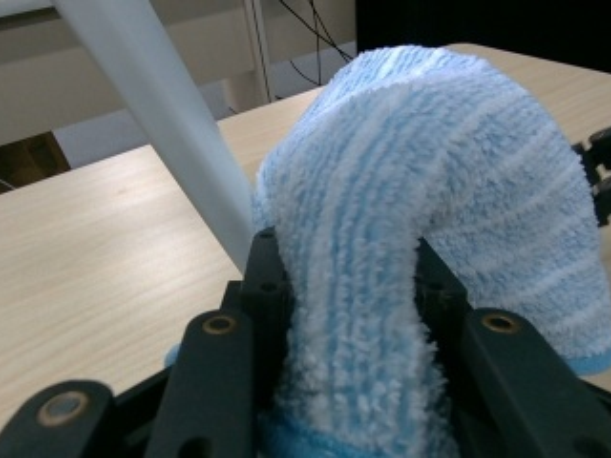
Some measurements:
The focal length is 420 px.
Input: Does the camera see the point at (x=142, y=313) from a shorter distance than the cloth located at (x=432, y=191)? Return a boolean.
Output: False
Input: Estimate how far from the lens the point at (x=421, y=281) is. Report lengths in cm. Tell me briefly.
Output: About 8.2 centimeters.
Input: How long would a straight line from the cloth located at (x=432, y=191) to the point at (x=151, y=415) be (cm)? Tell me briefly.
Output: Just about 6.8 centimeters.
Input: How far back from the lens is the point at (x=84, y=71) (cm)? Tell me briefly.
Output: It's 136.1 centimeters away.
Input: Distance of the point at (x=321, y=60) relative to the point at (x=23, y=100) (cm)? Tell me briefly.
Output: Looks like 139.0 centimeters.
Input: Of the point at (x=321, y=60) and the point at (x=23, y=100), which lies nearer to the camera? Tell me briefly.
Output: I'd say the point at (x=23, y=100).
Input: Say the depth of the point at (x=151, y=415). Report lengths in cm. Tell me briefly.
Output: About 6.9 centimeters.
